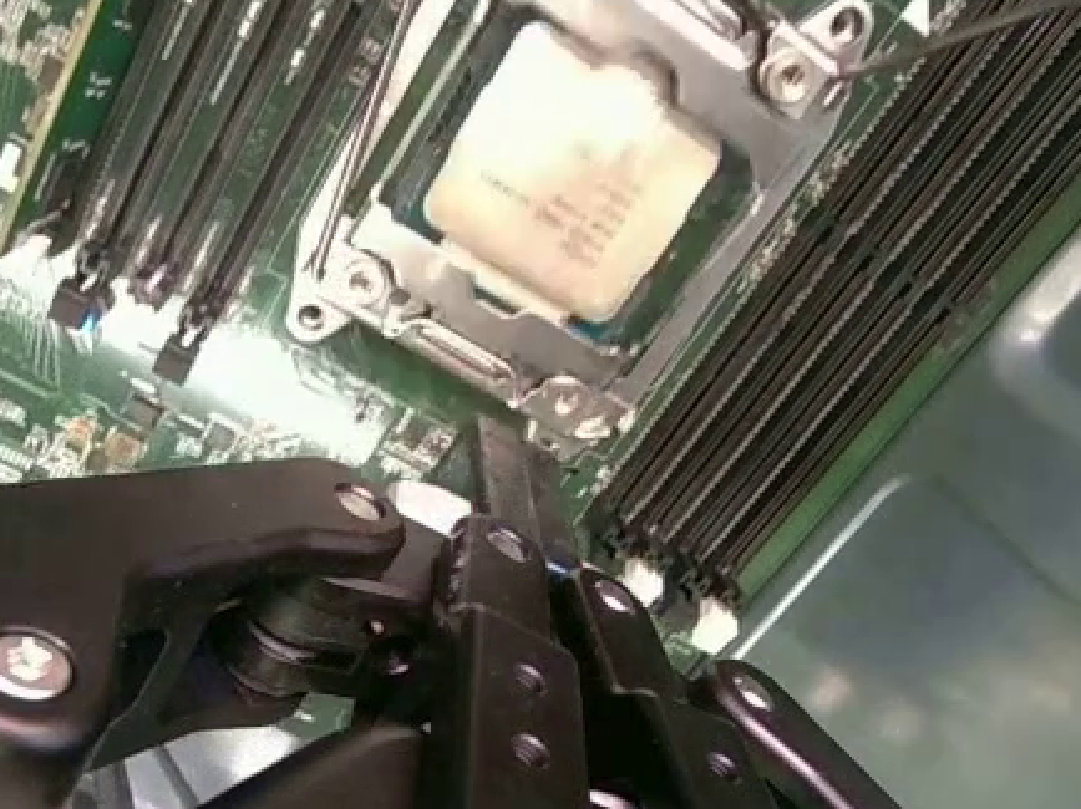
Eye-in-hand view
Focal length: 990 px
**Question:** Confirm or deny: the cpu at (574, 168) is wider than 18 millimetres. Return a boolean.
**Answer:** True

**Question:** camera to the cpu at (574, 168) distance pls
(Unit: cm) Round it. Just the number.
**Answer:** 18

